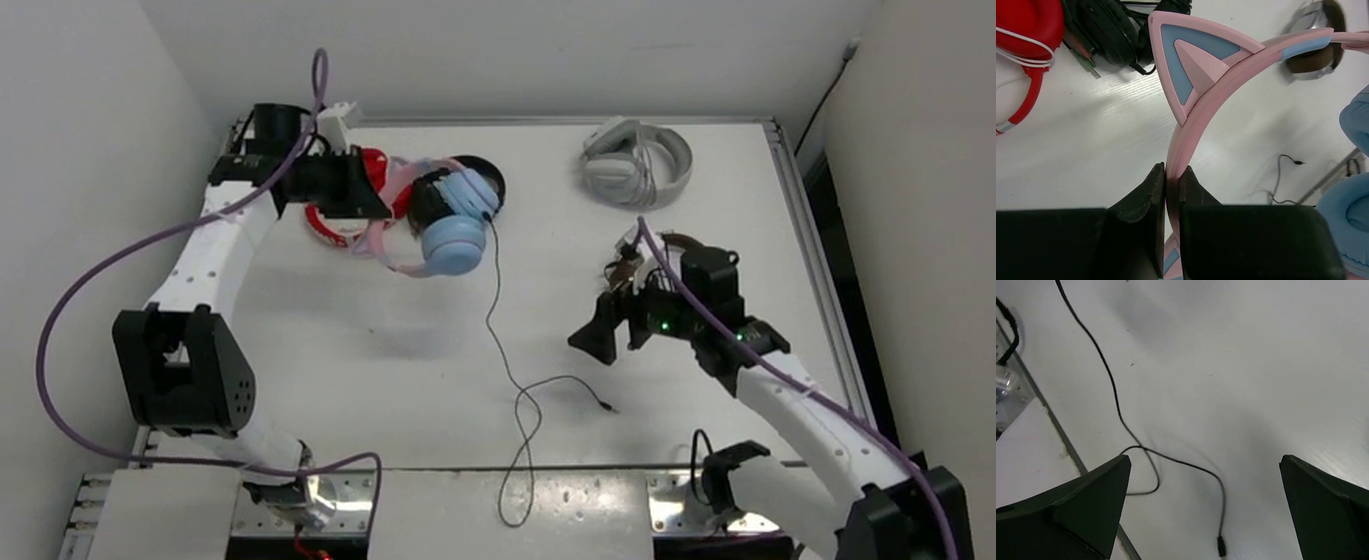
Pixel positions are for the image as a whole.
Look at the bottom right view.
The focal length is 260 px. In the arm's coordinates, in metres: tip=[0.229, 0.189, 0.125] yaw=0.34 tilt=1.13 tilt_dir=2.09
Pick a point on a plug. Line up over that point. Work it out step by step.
Plug: at (1221, 551)
Spot straight below the gripper: (1252, 473)
Offset right in the picture ≈ -0.037 m
Offset up in the picture ≈ -0.079 m
Picture right, in the arm's axes = (cos(yaw), sin(yaw)) = (cos(0.34), sin(0.34)) = (0.943, 0.333)
Picture up, in the arm's axes = (-sin(yaw), cos(yaw)) = (-0.333, 0.943)
Move = offset right · picture right + offset up · picture up = -0.037 · (0.943, 0.333) + (-0.079) · (-0.333, 0.943) = (-0.009, -0.087) m
Goal = tip + move = (0.229, 0.189) + (-0.009, -0.087) = (0.220, 0.102) m
Distance to move = √((-0.009)² + (-0.087)²) = 0.087 m
Lined up to begin with (within 0.02 m)? 0.087 ≥ 0.02, so no
